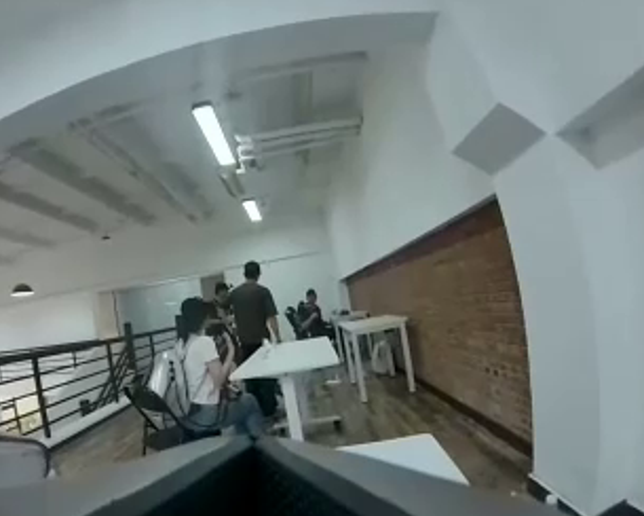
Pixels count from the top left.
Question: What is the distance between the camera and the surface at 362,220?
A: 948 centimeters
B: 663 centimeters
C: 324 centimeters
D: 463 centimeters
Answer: C

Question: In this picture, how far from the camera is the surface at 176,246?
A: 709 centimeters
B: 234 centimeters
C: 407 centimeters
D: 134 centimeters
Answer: C

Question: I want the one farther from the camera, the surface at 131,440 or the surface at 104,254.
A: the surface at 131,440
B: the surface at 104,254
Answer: B

